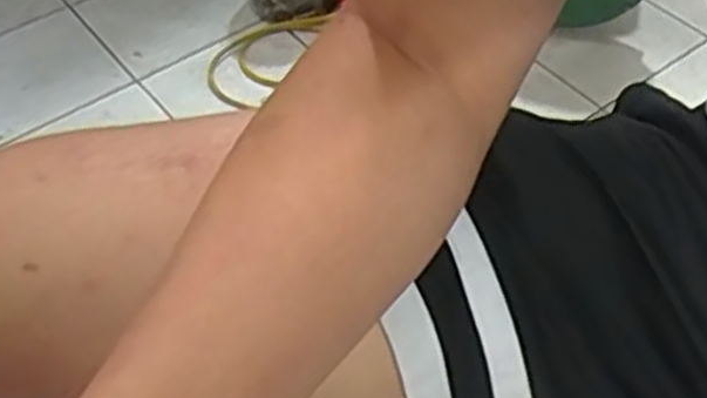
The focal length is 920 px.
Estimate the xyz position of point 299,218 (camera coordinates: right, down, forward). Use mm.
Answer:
(-18, 7, 312)

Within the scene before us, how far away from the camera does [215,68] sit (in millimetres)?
1139

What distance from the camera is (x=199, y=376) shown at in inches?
11.05

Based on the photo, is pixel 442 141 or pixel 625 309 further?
pixel 625 309

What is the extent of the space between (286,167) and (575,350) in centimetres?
17.8

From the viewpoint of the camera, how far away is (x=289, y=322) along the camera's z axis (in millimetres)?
300

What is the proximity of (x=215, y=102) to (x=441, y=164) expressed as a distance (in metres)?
0.83

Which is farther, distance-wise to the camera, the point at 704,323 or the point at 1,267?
the point at 704,323

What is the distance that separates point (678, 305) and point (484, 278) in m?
0.09

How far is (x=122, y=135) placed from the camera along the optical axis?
38.9 cm

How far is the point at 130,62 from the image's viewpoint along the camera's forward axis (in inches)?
45.47

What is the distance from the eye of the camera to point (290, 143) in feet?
1.06

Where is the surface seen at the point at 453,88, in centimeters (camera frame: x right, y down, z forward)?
(3.8, -4.2, 34.6)

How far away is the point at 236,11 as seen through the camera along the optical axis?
1.20m

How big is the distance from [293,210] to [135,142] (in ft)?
0.34

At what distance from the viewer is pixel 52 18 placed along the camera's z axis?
1.23 metres

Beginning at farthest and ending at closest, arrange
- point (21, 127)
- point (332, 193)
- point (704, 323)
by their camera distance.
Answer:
point (21, 127)
point (704, 323)
point (332, 193)

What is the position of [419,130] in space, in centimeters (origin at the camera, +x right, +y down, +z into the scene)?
(2.4, -2.5, 33.6)

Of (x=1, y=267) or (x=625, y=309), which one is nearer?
(x=1, y=267)

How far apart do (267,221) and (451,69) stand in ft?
0.30

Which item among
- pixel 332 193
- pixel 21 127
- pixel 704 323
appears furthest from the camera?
pixel 21 127

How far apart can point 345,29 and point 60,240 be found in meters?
0.13

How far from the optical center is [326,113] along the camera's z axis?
32.7cm
